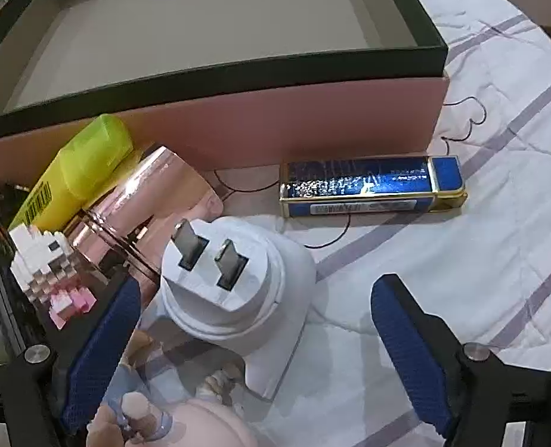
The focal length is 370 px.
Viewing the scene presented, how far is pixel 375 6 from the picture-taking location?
0.185 meters

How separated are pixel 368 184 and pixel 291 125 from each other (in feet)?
0.130

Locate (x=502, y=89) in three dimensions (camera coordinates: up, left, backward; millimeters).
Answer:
(73, -133, -173)

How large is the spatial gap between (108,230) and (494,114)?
192mm

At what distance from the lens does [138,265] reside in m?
0.124

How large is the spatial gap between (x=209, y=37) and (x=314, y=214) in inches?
5.63

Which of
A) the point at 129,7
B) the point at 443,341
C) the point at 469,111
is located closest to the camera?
the point at 443,341

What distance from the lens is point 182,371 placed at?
13.3 centimetres

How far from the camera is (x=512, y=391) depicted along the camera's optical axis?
61 millimetres

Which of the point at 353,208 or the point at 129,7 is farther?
the point at 129,7

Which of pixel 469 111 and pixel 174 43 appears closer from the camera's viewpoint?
pixel 469 111

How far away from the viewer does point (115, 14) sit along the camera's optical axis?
24.9 centimetres

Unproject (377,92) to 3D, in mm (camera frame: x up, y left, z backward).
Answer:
(49, -40, -131)

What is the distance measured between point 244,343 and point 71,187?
0.093m

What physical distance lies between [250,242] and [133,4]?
10.44 inches

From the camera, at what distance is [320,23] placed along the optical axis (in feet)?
0.686

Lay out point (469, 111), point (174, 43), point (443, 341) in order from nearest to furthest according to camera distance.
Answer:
point (443, 341) → point (469, 111) → point (174, 43)

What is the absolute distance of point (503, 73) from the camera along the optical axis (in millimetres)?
178

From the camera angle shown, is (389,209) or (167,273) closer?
(167,273)

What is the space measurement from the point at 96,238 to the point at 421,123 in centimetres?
13.8

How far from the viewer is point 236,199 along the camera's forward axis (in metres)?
0.164

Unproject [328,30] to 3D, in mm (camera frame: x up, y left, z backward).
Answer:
(119, -34, -205)

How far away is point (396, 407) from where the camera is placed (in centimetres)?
11.7
